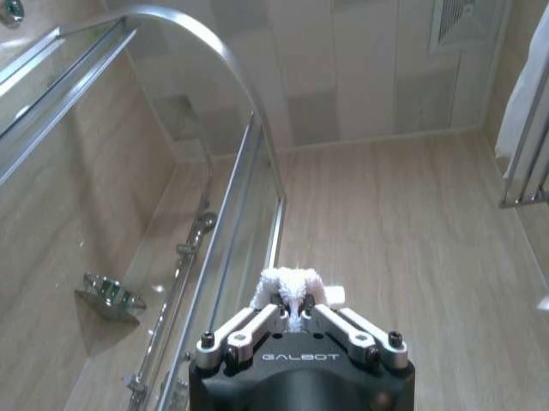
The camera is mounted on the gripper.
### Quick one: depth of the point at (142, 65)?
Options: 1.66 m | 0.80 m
1.66 m

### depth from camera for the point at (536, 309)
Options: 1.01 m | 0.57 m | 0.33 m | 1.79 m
1.01 m

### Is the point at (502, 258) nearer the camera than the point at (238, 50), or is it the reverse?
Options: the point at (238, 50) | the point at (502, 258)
the point at (502, 258)

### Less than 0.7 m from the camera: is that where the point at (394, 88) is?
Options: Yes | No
No

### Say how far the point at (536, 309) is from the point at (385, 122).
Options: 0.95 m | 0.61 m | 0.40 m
0.95 m

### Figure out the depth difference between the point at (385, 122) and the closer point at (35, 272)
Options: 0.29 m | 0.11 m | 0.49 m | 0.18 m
0.49 m

